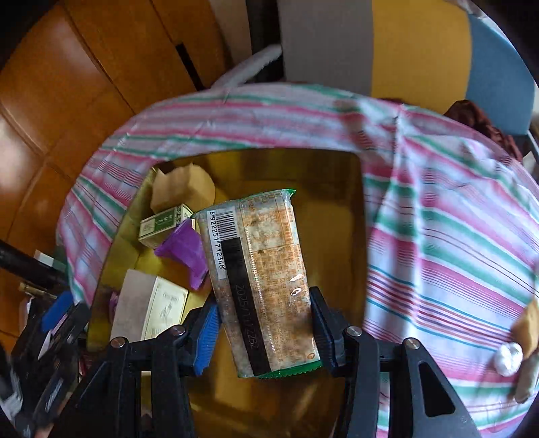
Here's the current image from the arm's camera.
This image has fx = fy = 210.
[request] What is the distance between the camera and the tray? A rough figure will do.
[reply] Roughly 22cm.
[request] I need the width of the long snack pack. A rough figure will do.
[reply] 5cm, roughly.
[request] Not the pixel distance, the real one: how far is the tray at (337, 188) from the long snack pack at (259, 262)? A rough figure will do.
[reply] Around 16cm.
